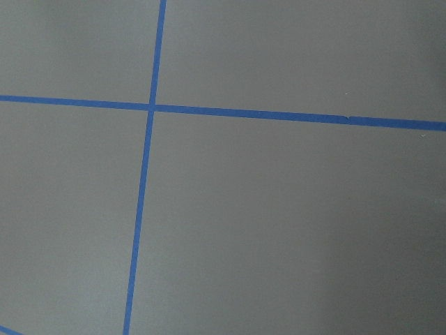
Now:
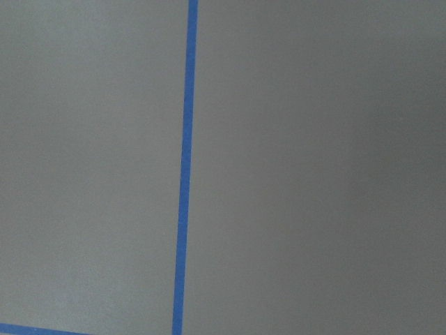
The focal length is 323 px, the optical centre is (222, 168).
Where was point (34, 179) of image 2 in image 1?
[48, 246]
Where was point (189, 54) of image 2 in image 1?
[143, 174]
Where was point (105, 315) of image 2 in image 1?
out of view
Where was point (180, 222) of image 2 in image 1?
[130, 291]
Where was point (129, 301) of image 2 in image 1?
out of view
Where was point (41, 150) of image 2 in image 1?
[52, 228]
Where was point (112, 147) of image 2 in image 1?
[93, 233]
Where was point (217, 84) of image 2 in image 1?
[160, 198]
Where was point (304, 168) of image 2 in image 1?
[212, 267]
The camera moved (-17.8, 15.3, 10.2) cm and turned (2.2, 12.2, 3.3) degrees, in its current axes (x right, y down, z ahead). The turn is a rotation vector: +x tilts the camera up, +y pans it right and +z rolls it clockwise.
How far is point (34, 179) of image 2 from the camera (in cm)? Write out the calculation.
In image 1: (48, 246)
Lens distortion: small
Without the rotation = (48, 246) rotated by (-2.2, -12.2, -3.3) degrees = (-50, 287)
Parallax in y = 287 - 179 = 108 px
Pixels from centre = 287 - 168 = 119 px
Depth = (focal length * move down - pixels from centre * move ahead) / parallax = (323 * 15.3 - 119 * 10.2) / 108 = (4941.9 - 1213.8) / 108 = 3728.1 / 108 = 34.5 cm
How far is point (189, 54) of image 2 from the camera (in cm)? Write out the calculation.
In image 1: (143, 174)
Lens distortion: small
Without the rotation = (143, 174) rotated by (-2.2, -12.2, -3.3) degrees = (66, 194)
Parallax in y = 194 - 54 = 140 px
Pixels from centre = 194 - 168 = 26 px
Depth = (focal length * move down - pixels from centre * move ahead) / parallax = (323 * 15.3 - 26 * 10.2) / 140 = (4941.9 - 265.2) / 140 = 4676.7 / 140 = 33.4 cm
